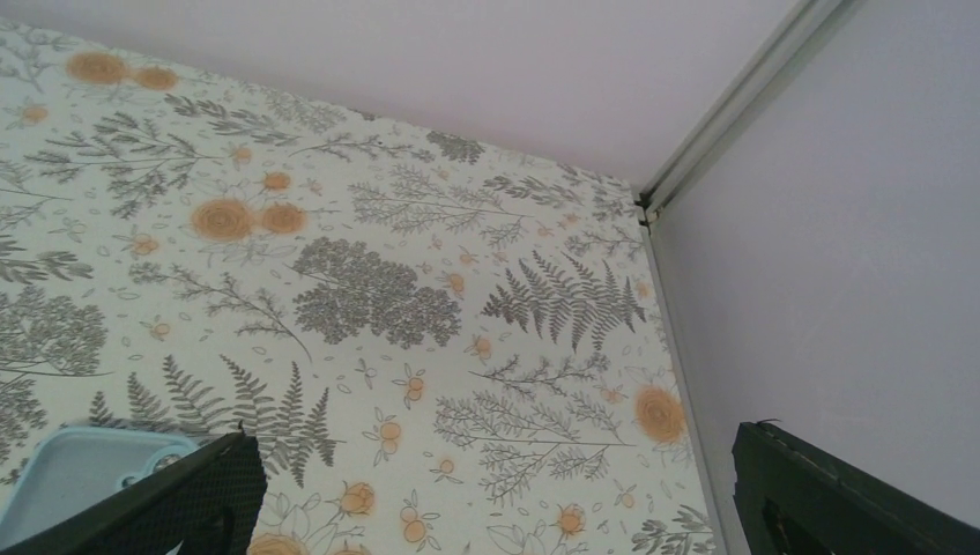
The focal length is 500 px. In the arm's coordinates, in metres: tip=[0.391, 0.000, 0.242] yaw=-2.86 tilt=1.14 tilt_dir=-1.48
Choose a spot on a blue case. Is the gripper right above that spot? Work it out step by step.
Blue case: pixel (69, 474)
Spot straight below the gripper: below the picture
Gap right in the picture ≈ -0.152 m
Gap up in the picture ≈ 0.042 m
Picture right, in the arm's axes = (cos(yaw), sin(yaw)) = (cos(-2.86), sin(-2.86)) = (-0.961, -0.278)
Picture up, in the arm's axes = (-sin(yaw), cos(yaw)) = (0.278, -0.961)
Move = gap right × picture right + gap up × picture up = -0.152 × (-0.961, -0.278) + 0.042 × (0.278, -0.961) = (0.158, 0.002) m
Goal = tip + move = (0.391, 0.000) + (0.158, 0.002) = (0.549, 0.002) m
Distance to move = √(0.158² + 0.002²) = 0.158 m
Lined up (within 0.02 m)? 0.158 ≥ 0.02, so no
